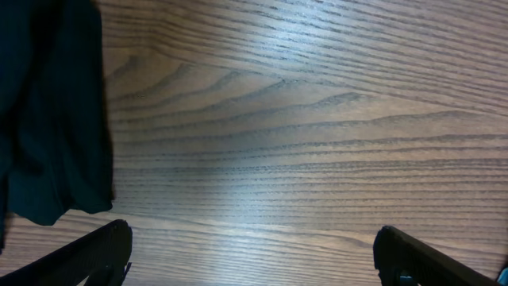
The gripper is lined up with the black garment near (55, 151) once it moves 5 in to the left and 0 in up.
